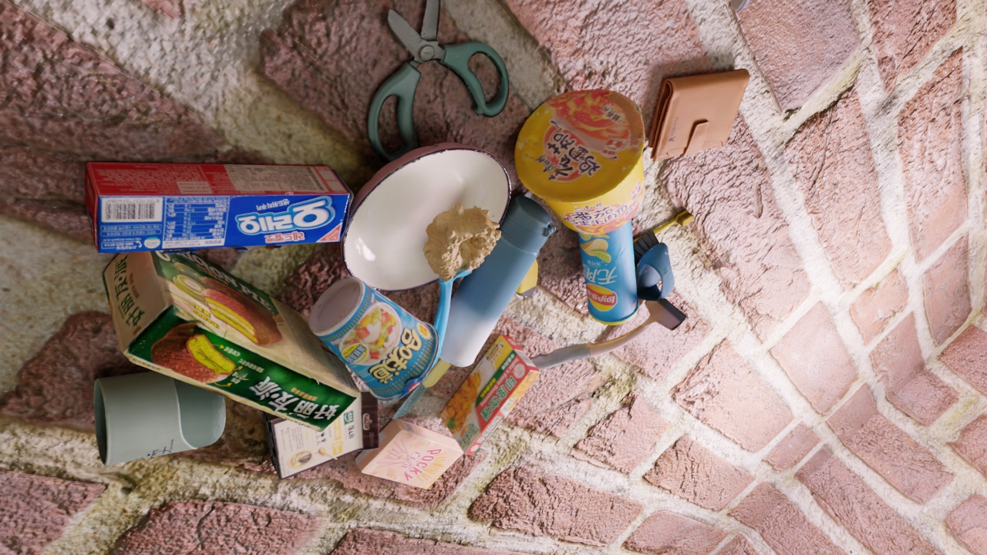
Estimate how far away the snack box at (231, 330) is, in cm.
66.8
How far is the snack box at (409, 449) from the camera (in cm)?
101.7
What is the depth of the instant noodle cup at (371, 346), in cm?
72.5
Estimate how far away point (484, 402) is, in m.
0.966
